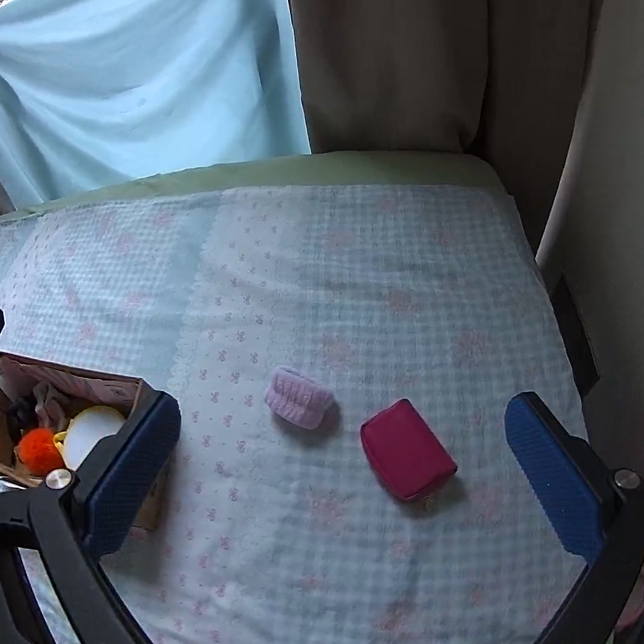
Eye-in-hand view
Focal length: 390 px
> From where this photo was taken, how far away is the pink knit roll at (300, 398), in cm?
41.2 cm
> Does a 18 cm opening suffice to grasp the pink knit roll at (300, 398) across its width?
yes
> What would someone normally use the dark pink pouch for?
It is normally used to hold and carry small personal items.
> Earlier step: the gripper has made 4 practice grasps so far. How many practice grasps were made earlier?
4 practice grasps
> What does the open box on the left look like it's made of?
Probably cardboard
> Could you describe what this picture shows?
A gripper with two blue-padded fingers is over a bed with a patterned pale blue cover, where a fuzzy light purple item and a dark pink pouch lie near an open box of assorted things.
